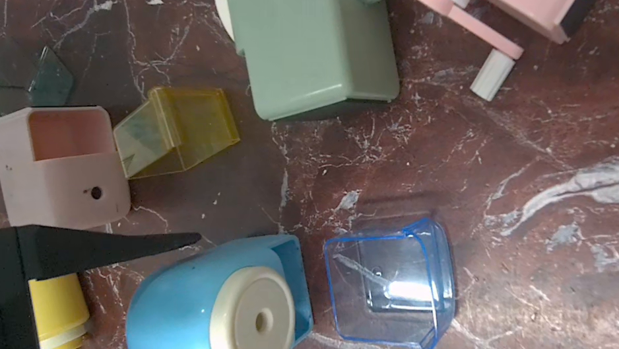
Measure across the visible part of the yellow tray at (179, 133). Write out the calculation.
Actual size ≈ 6.8 cm
Edges: (117, 143), (232, 112)
Apparent size = √((232 - 117)² + (143 - 112)²) = 119 px
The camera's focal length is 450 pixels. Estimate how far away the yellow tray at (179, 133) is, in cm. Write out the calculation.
Distance from the camera = focal length · actual size / apparent size = 450 · 6.8 / 119 = 25.7 cm
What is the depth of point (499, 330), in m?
0.22
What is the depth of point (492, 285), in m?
0.22
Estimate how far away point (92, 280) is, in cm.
36.8
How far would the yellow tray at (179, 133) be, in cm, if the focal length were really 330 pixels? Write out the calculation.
Distance from the camera = focal length · actual size / apparent size = 330 · 6.8 / 119 = 18.9 cm
